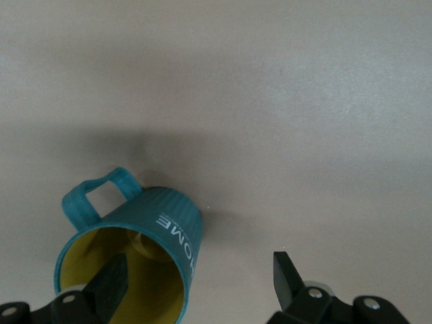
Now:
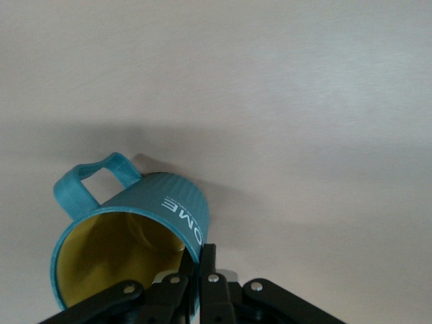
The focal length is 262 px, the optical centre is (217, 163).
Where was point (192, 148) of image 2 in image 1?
[223, 151]
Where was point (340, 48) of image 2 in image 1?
[366, 62]
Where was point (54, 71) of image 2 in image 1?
[97, 75]
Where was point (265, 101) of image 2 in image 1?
[293, 109]
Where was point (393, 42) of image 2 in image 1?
[417, 58]
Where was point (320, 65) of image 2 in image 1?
[347, 77]
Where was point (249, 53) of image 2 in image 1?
[280, 64]
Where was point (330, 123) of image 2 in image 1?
[354, 132]
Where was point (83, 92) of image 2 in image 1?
[123, 95]
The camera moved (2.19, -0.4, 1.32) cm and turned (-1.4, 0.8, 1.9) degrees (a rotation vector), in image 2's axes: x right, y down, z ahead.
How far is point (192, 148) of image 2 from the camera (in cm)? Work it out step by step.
Match in image 1: (223, 151)
Lens distortion: small
Without the rotation = (223, 151) rotated by (1.4, -0.8, -1.9) degrees = (219, 144)
Parallax in x = 219 - 192 = 27 px
Pixels from centre = 219 - 217 = 2 px
Depth = (focal length * move right - pixels from centre * move ahead) / parallax = (262 * 2.19 - 2 * 1.32) / 27 = (573.78 - 2.64) / 27 = 571.14 / 27 = 21.2 cm
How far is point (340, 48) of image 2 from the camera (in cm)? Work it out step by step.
Match in image 1: (366, 62)
Lens distortion: small
Without the rotation = (366, 62) rotated by (1.4, -0.8, -1.9) degrees = (359, 51)
Parallax in x = 359 - 340 = 19 px
Pixels from centre = 359 - 217 = 142 px
Depth = (focal length * move right - pixels from centre * move ahead) / parallax = (262 * 2.19 - 142 * 1.32) / 19 = (573.78 - 187.44) / 19 = 386.34 / 19 = 20.3 cm
